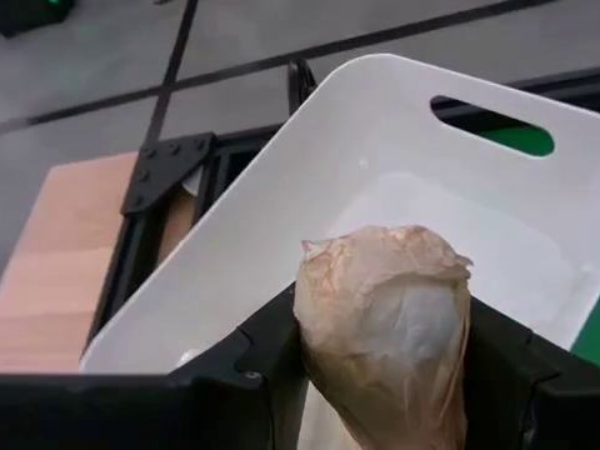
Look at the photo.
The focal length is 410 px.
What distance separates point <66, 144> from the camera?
Somewhere near 187 centimeters.
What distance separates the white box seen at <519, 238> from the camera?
Somewhere near 20 centimeters.
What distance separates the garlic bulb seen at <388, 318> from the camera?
Somewhere near 7 centimeters.
